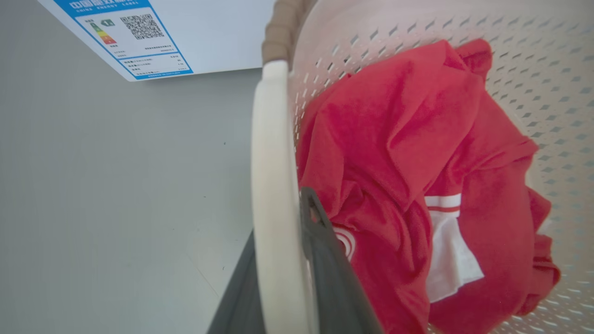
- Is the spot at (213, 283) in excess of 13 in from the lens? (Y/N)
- N
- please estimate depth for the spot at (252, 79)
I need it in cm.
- about 21.5 cm
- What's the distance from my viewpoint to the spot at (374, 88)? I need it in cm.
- about 13.4 cm
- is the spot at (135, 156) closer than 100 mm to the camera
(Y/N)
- N
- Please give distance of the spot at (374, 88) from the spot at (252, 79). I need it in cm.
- about 12.4 cm
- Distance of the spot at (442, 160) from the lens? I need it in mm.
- about 130 mm
